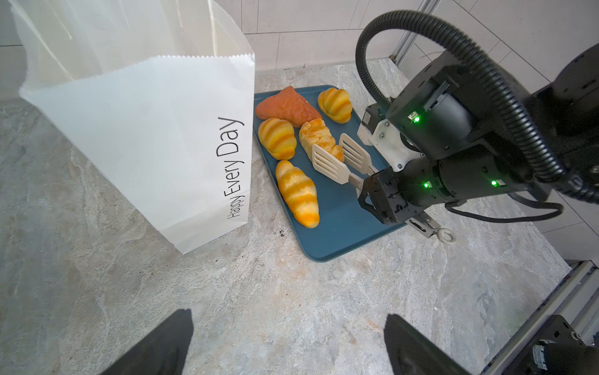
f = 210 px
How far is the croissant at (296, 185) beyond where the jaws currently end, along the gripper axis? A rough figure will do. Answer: 29 centimeters from the fingertips.
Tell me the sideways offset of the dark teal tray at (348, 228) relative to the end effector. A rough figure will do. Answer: Something like 12 centimeters to the right.
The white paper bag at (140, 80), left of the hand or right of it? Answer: Should be left.
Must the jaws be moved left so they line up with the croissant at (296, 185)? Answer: No
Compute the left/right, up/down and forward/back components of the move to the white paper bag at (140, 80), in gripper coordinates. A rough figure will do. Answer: It's 8 centimeters to the left, 9 centimeters up and 6 centimeters forward.
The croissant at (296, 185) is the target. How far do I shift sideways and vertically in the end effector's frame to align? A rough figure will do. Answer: Aligning the claw with the croissant at (296, 185) in the gripper's own frame takes 2 centimeters to the right and 6 centimeters down.
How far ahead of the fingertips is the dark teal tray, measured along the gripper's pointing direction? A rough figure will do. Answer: Close to 27 centimeters.
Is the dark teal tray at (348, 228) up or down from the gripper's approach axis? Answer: To aim directly at the dark teal tray at (348, 228), the end effector must shift, in its own frame, down.
